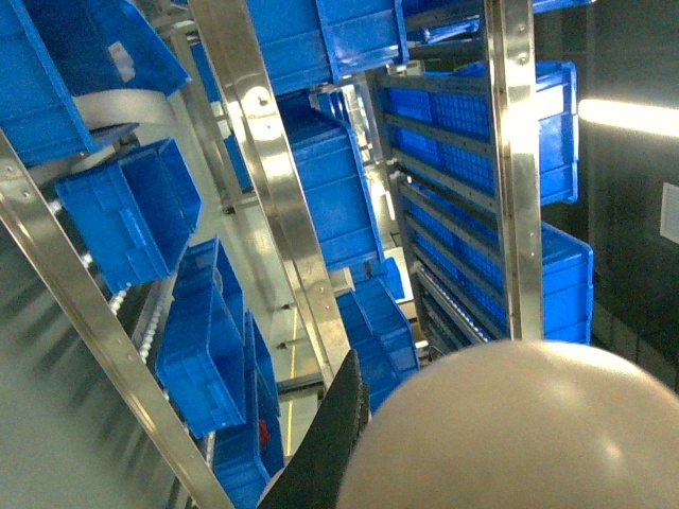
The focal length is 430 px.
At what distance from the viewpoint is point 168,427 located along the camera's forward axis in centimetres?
122.6

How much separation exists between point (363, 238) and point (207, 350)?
563mm

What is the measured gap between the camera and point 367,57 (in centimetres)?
91.0

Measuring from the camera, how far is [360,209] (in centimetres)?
102.3

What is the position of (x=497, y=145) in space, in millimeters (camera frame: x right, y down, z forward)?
(332, -270, 964)

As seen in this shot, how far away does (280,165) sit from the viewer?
3.034ft

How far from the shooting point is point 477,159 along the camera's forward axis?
1.227m

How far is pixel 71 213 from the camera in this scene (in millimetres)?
1023

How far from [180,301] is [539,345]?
1.586m

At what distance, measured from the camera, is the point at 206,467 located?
1.319 m

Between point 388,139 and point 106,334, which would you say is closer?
point 106,334

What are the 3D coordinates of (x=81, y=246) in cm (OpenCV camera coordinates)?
(-68.8, -4.6, 108.1)

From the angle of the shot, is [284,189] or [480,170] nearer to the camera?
[284,189]

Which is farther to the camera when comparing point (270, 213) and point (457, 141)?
point (457, 141)

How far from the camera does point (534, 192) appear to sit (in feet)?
3.234

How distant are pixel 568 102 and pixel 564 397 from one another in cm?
117.9

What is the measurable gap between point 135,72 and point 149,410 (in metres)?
1.034

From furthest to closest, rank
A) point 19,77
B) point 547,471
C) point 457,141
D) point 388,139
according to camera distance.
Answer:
point 388,139
point 457,141
point 19,77
point 547,471

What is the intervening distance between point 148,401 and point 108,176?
2.011 feet

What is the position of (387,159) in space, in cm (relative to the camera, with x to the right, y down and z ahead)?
(16.2, -46.0, 186.3)

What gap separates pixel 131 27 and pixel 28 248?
775 mm

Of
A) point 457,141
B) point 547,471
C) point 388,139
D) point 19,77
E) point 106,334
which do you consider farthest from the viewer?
point 388,139

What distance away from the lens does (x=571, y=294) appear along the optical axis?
3.853 ft
